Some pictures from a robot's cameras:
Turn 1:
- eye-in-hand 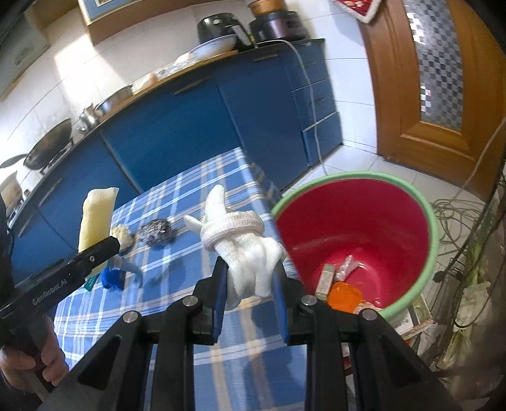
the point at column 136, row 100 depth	533 millimetres
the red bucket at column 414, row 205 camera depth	216 millimetres
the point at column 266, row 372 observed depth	125 millimetres
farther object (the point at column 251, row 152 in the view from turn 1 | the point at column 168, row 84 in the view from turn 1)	The point at column 251, row 152 in the view from turn 1
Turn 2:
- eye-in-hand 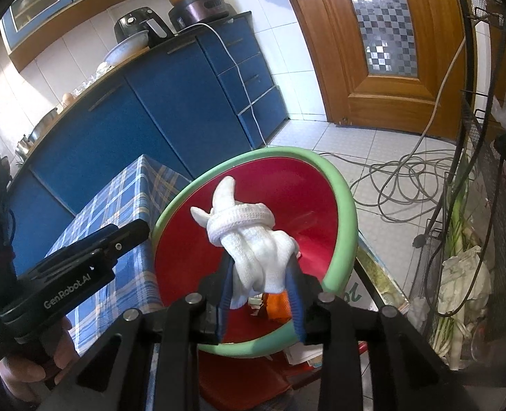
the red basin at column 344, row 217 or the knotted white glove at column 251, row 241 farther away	The red basin
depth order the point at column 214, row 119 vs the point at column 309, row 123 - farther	The point at column 309, row 123
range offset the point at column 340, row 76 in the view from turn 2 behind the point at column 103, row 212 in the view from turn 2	509 millimetres
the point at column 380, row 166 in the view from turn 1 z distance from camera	1054 millimetres
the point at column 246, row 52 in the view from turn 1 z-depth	670 millimetres
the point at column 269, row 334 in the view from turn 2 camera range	136 millimetres
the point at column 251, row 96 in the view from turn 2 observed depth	1053 millimetres
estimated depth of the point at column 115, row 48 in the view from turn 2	488 millimetres
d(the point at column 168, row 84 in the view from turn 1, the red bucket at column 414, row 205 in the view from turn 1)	771 millimetres
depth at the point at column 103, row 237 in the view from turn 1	153 millimetres
